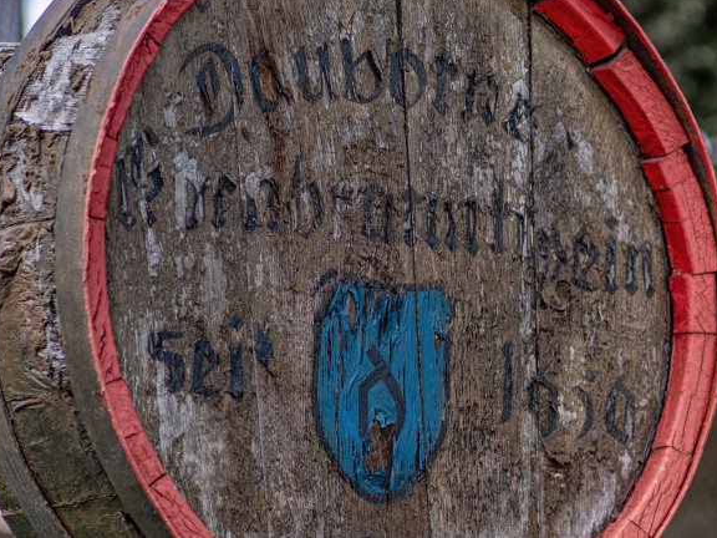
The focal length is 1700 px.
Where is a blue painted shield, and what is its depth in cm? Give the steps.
Position in the image: (382, 385)
Endpoints: (377, 500), (385, 290)
Apparent size = √((385 − 377)² + (500 − 290)²) = 210 px
Physical size ≈ 19.0 cm
Depth = focal length × physical size ÷ apparent size = 1700 × 19.0 ÷ 210 = 153.8 cm
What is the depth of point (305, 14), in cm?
150.4
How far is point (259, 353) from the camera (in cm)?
144.6
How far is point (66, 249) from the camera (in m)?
1.31
